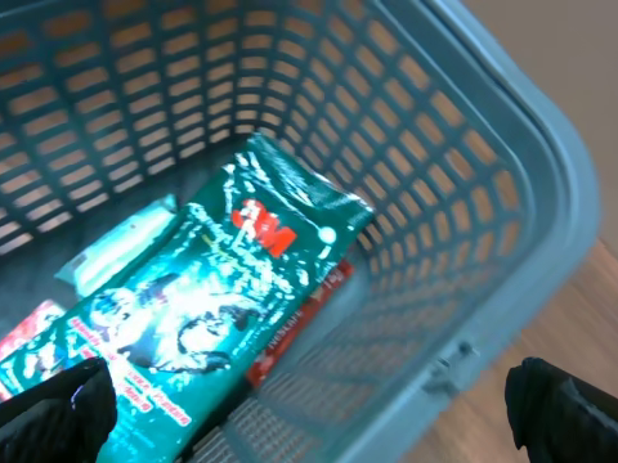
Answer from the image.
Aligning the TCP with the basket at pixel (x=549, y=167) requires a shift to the right.
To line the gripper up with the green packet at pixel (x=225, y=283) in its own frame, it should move 7.4 centimetres to the left and 11.9 centimetres down.
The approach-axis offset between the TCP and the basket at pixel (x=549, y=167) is 17.6 centimetres.
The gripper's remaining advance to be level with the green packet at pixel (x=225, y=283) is 22.3 centimetres.
